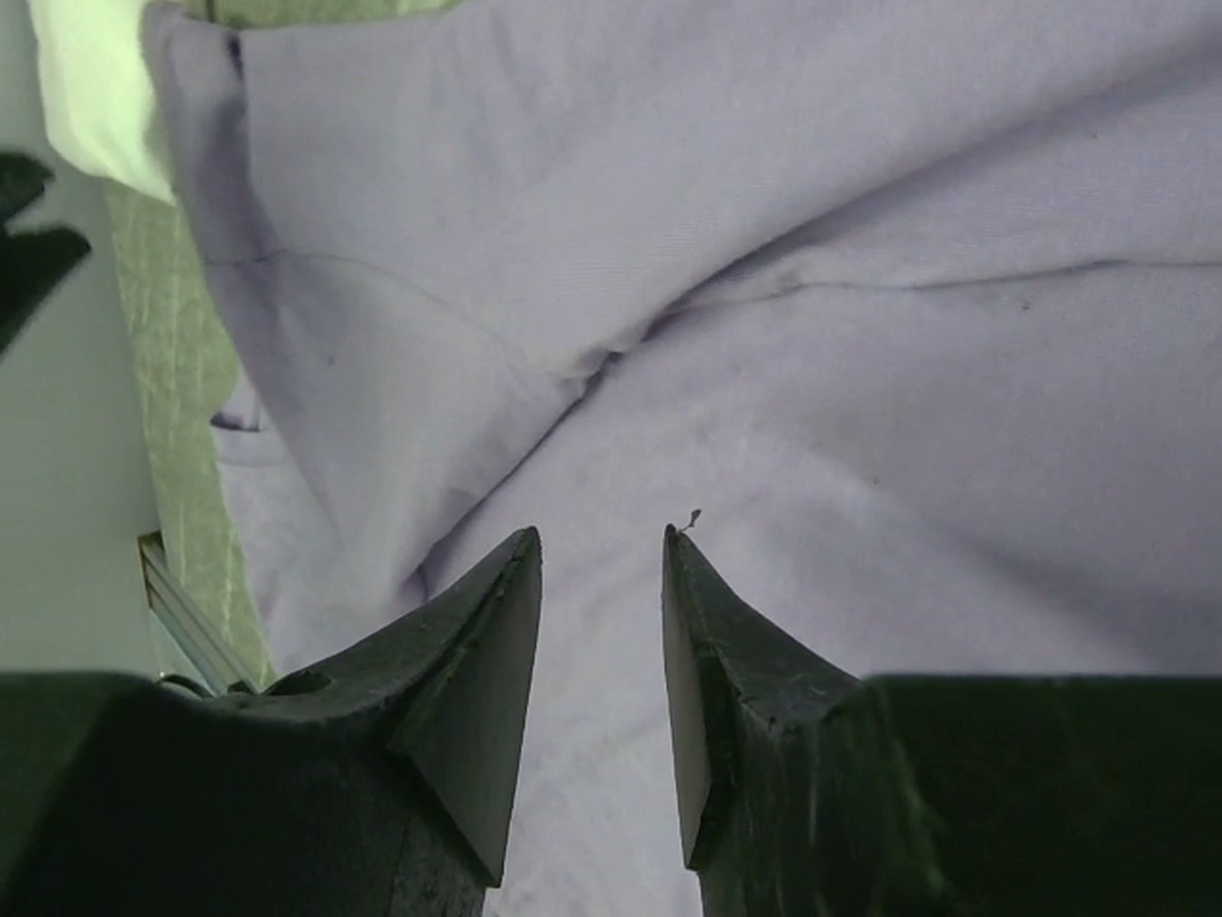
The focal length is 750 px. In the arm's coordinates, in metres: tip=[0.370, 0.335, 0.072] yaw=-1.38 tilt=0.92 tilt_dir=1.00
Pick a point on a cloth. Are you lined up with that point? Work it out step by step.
Cloth: at (846, 277)
Going straight down, the gripper lands at: (757, 482)
Gap right in the picture ≈ 0.021 m
Gap up in the picture ≈ 0.051 m
Picture right, in the arm's axes = (cos(yaw), sin(yaw)) = (cos(-1.38), sin(-1.38)) = (0.190, -0.982)
Picture up, in the arm's axes = (-sin(yaw), cos(yaw)) = (0.982, 0.190)
Move = gap right · picture right + gap up · picture up = 0.021 · (0.190, -0.982) + 0.051 · (0.982, 0.190) = (0.054, -0.011) m
New position = tip + move = (0.370, 0.335) + (0.054, -0.011) = (0.424, 0.324) m
Length of the move = √(0.054² + (-0.011)²) = 0.055 m
Lined up (within 0.02 m)? 0.055 ≥ 0.02, so no
